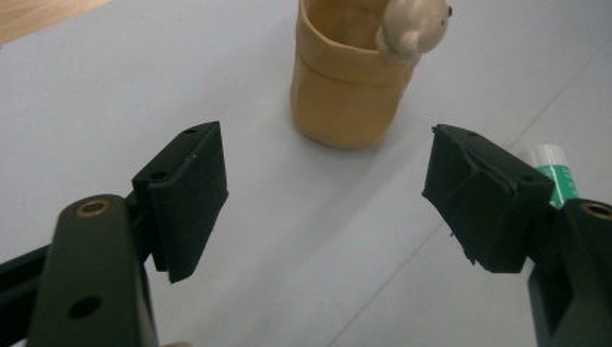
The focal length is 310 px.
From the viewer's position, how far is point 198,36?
244 mm

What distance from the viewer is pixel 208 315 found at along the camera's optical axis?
6.11 inches

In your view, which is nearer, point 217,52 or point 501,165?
point 501,165

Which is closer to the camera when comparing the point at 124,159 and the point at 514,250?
the point at 514,250

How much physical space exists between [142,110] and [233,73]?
0.223 ft

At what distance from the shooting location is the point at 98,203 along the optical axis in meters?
0.075

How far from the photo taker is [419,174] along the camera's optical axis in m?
0.201

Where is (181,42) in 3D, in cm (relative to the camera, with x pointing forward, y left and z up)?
(24.0, 9.5, 10.0)

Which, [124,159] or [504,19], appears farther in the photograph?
[504,19]

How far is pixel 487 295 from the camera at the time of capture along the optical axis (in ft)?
0.558

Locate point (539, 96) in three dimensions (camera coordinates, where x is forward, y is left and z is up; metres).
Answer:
(0.238, -0.180, 0.059)

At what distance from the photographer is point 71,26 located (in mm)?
238

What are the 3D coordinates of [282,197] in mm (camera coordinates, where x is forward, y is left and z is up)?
(188, 13, -15)

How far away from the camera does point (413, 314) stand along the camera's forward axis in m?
0.163

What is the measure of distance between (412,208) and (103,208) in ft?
0.535

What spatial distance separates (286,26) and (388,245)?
0.619 ft

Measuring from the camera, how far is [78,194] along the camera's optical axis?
17.9 cm

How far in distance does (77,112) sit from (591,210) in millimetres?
258

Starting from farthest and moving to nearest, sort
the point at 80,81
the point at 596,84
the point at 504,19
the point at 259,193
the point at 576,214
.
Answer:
the point at 504,19 → the point at 596,84 → the point at 80,81 → the point at 259,193 → the point at 576,214

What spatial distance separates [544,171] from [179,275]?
0.205 metres

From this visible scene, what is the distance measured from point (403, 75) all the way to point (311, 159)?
76 mm

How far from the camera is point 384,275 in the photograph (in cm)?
17.1

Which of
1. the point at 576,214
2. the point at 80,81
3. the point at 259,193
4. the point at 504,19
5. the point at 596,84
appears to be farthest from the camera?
the point at 504,19
